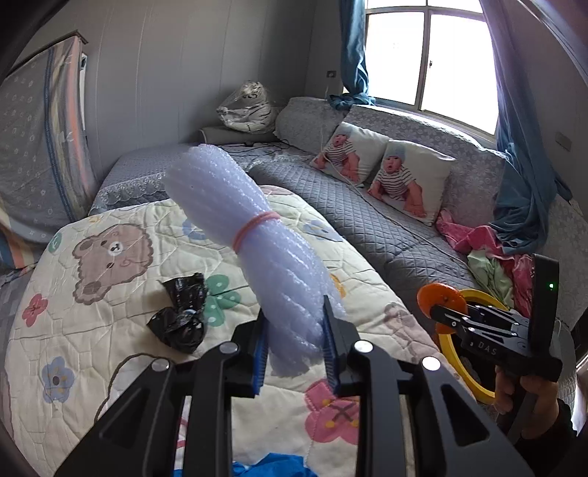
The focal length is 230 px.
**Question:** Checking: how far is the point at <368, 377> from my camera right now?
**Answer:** 61 millimeters from the camera.

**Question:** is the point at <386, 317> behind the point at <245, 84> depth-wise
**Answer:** No.

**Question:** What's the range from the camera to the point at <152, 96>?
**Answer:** Around 1334 millimeters.

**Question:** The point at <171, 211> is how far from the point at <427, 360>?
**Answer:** It comes to 532 millimeters.

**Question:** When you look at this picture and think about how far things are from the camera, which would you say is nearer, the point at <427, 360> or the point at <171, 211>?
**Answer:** Should be the point at <427, 360>.

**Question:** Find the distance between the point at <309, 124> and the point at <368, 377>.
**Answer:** Around 1899 millimeters.

